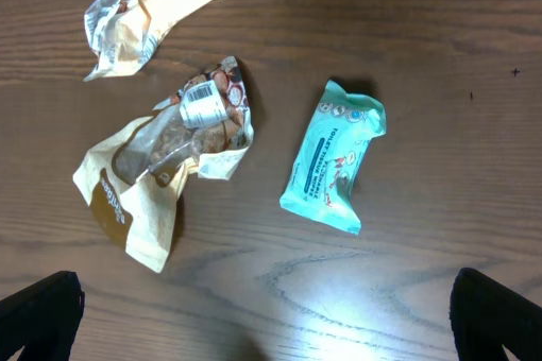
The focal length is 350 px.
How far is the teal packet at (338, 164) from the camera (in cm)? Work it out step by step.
Physical span ≈ 11.5 cm
Opposite edges: (317, 221), (366, 94)
Span in pixels = √((366 - 317)² + (221 - 94)²) = 136 px
Distance = focal length · physical span / span in pixels = 350 · 11.5 / 136 = 29.6 cm
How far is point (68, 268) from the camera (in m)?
0.399
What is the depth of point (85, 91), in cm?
38.9
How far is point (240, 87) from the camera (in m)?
0.320
